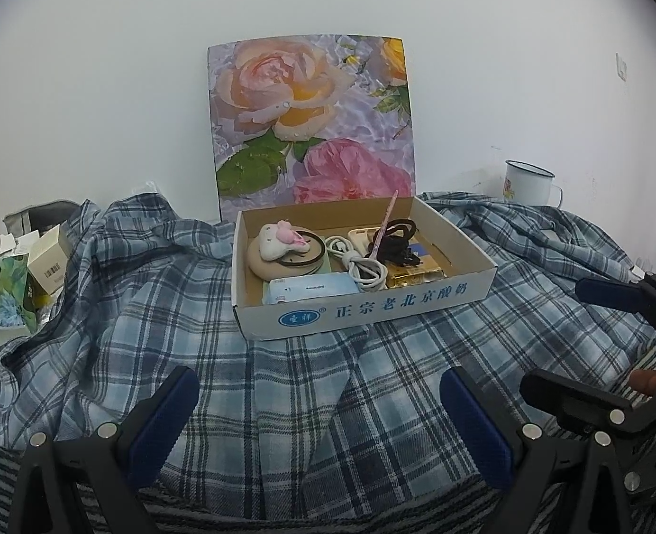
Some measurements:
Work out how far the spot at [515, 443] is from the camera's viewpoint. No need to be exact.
7cm
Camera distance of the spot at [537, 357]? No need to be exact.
19cm
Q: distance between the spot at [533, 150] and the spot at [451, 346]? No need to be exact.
58cm
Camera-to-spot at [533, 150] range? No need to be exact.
51cm
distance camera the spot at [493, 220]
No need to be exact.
36cm
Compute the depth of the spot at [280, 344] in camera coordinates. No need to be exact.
22cm
